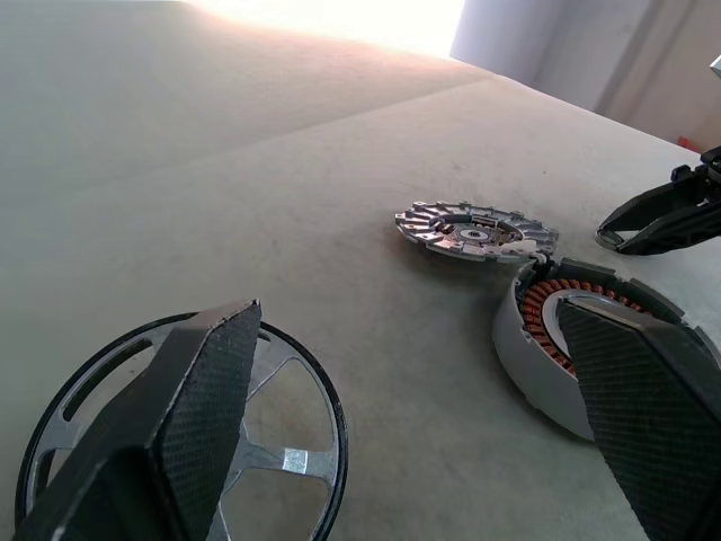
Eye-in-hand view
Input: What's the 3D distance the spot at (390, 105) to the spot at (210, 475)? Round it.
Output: ~16 inches
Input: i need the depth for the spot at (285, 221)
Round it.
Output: I'd estimate 10 inches.
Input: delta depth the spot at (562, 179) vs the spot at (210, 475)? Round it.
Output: My estimate is 11 inches.
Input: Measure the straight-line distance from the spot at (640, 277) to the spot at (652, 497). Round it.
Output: Roughly 9 inches.
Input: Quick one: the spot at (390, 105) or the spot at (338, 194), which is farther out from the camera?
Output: The spot at (390, 105) is the more distant one.
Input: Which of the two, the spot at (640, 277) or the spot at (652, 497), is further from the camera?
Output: The spot at (640, 277), I'd say.
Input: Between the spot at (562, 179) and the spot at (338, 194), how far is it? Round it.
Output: approx 8 inches
